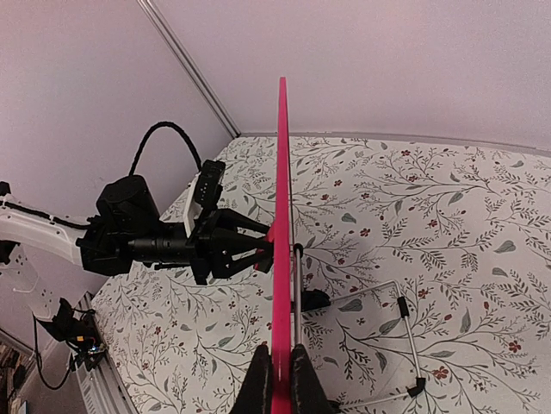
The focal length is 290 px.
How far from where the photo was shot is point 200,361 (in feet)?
1.357

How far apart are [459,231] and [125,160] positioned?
0.851m

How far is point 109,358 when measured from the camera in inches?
19.95

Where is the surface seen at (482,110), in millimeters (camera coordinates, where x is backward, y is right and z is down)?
(-409, 360, -166)

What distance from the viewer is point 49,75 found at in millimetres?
575

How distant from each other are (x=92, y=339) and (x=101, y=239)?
0.382 meters

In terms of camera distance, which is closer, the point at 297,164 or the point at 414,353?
the point at 414,353

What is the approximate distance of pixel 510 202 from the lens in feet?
1.103

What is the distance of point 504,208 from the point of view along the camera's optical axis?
336 mm

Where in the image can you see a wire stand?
(402,307)

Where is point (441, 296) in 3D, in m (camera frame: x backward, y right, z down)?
(-0.313, 0.203, 0.112)

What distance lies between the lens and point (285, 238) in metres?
0.121

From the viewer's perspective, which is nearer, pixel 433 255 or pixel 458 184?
pixel 433 255

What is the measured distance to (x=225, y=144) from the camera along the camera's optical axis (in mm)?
1027

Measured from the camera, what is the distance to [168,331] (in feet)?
1.612

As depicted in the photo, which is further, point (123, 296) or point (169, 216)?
point (169, 216)

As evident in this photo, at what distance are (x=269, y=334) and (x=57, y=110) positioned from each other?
2.529 ft

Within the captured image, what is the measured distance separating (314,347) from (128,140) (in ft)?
2.490
